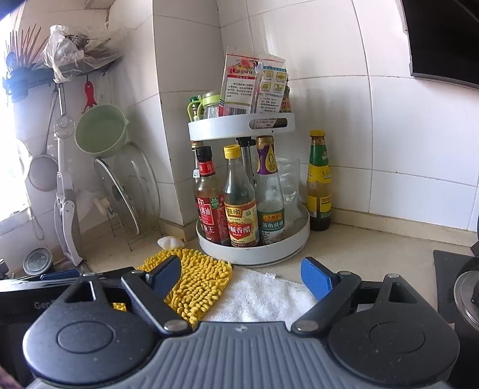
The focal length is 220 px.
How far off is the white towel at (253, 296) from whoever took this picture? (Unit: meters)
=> 0.393 meters
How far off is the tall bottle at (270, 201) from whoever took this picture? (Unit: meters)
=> 0.452 meters
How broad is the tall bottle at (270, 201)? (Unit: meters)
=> 0.053 meters
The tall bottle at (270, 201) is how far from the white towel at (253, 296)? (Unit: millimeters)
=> 190 millimeters
